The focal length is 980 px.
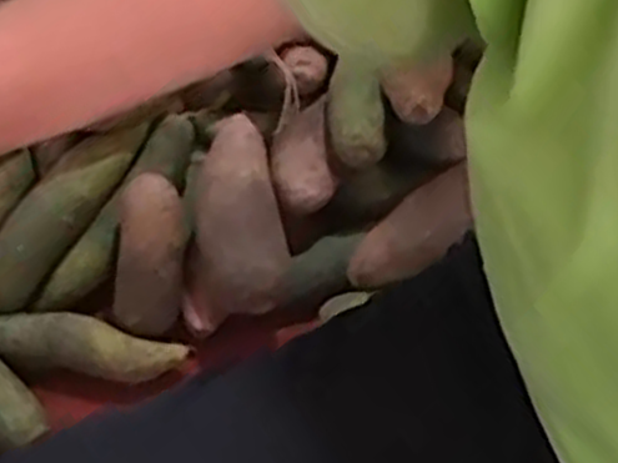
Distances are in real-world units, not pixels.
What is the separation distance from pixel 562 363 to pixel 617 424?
0.03m

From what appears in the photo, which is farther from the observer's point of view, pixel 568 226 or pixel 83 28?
pixel 83 28

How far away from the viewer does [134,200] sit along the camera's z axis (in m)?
0.84

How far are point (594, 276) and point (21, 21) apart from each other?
249 millimetres

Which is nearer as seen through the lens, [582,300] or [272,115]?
[582,300]

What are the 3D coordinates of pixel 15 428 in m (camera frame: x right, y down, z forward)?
(-0.235, 0.158, 0.795)

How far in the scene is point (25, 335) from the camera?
2.835 feet

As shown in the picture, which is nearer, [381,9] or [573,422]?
[573,422]

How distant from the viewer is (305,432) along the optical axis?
0.40 metres

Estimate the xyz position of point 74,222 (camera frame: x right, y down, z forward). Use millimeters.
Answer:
(-213, -8, 895)

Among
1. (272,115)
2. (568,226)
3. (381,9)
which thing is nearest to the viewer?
(568,226)

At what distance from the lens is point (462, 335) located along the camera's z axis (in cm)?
43.8

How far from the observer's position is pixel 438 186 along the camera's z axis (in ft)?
2.79

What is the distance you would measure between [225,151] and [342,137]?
0.350 ft

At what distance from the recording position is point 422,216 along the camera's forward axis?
844 millimetres

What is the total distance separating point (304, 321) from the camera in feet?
3.00

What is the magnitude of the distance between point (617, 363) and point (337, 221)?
676 mm

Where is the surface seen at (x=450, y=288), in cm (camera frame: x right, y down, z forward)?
(6.3, 2.6, 43.9)

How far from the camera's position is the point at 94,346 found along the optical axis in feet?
2.78

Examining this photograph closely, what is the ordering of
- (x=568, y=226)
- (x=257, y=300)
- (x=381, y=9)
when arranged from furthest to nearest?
(x=257, y=300)
(x=381, y=9)
(x=568, y=226)

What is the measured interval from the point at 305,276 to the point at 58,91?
0.50 metres

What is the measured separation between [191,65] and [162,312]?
0.47 meters

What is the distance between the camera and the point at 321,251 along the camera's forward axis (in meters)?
0.90
